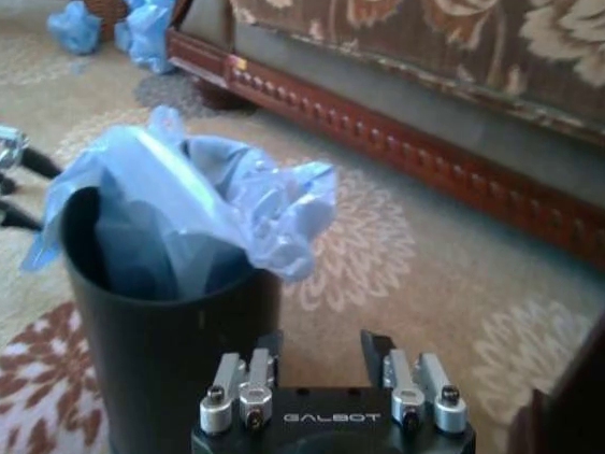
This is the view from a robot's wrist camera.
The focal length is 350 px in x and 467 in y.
### From where the camera sits, does point (2, 0) lie nearer than the bin at pixel (169, 365)?
no

### depth check: point (277, 61) beyond point (120, 308)?
yes

### What is the depth value of point (484, 356) (mm)?
approximately 622 mm

### Is point (419, 97) or is point (467, 344) the farther one from the camera?
point (419, 97)

### Give the 3D distance separating point (542, 75) and the bin at pixel (169, 365). (in mm)
approximately 643 mm

### How far back from the lens is point (542, 75) (mm)?
approximately 577 mm

### Judging from the image, how far is point (484, 356) from point (277, 61) (mm)?
approximately 710 mm

